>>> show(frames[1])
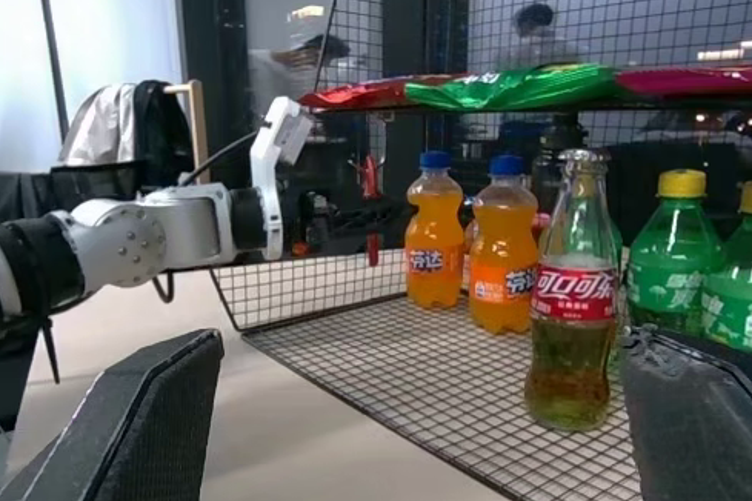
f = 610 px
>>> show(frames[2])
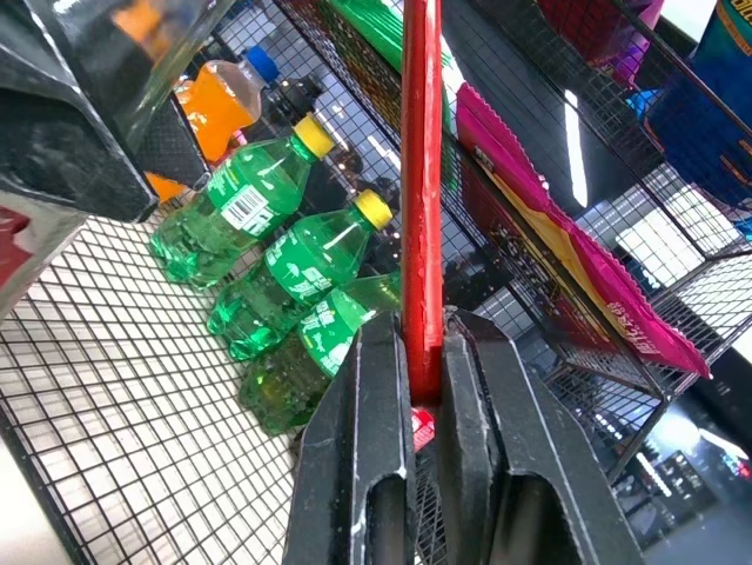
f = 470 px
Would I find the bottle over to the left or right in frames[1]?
right

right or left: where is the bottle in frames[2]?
left

